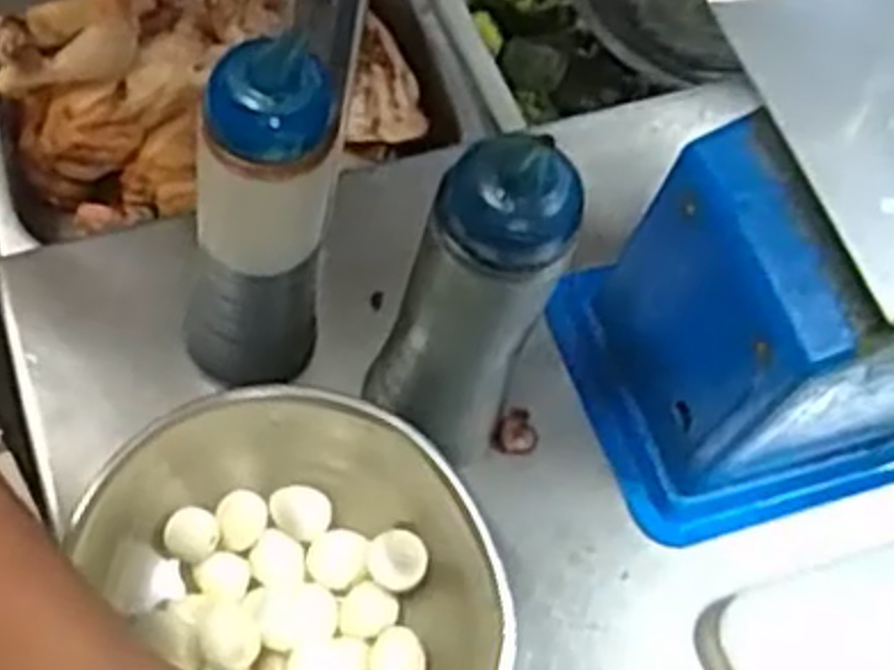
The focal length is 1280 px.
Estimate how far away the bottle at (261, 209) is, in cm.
52.5
